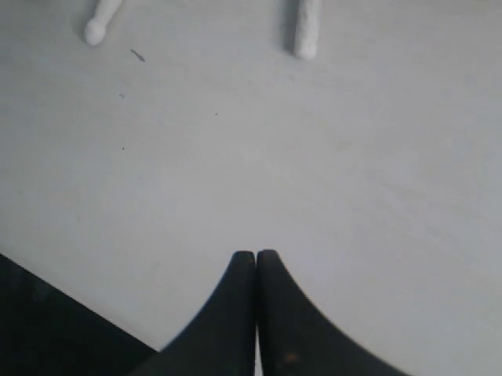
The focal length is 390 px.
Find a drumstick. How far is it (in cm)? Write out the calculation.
Location: (309, 43)
Opposite edges: (295, 28), (318, 30)
Size in the image = sqrt((318 - 295)**2 + (30 - 28)**2) = 23 px
Actual size ~ 1.4 cm
Distance from the camera = focal length * actual size / size in the image = 390 * 1.4 / 23 = 23.7 cm
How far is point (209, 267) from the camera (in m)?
0.293
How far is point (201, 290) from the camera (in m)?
0.299
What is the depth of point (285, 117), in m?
0.254
